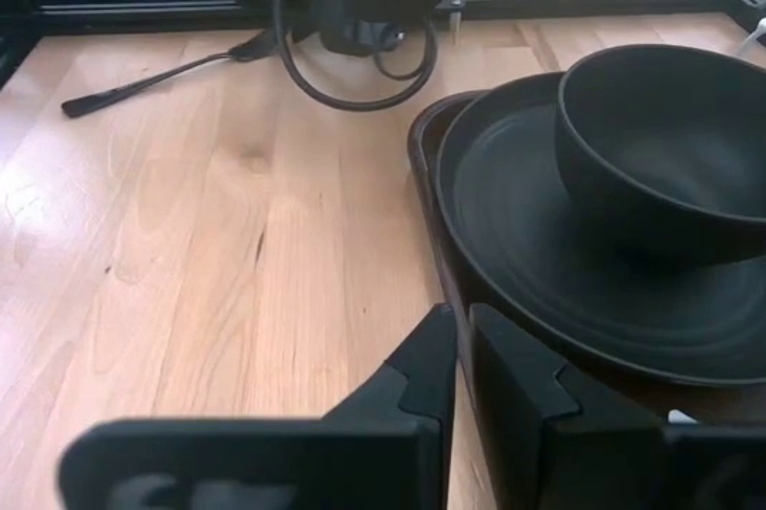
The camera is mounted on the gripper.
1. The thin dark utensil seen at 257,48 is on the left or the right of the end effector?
The thin dark utensil seen at 257,48? left.
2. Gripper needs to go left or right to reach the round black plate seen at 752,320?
Right, judging by the image.
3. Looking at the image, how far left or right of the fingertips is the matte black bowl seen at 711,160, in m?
I'd say 0.164 m right.
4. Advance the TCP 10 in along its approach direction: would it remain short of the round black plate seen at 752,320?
No
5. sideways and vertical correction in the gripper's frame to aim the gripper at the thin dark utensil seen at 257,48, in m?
To line the gripper up with the thin dark utensil seen at 257,48 in its own frame, it should move 0.168 m left and 0.085 m up.
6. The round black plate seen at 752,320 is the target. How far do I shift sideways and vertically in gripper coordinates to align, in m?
The sideways and vertical offset from the gripper's axis to the round black plate seen at 752,320 is 0.165 m right and 0.064 m down.
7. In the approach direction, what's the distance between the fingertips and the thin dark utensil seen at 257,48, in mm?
Roughly 377 mm.
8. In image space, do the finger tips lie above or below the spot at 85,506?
In the photo, the finger tips are above the spot at 85,506.
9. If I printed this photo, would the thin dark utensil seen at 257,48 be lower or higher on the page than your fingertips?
The thin dark utensil seen at 257,48 is higher in the photo.
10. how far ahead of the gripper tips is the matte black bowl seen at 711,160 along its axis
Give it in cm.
The matte black bowl seen at 711,160 is 18.6 cm ahead.
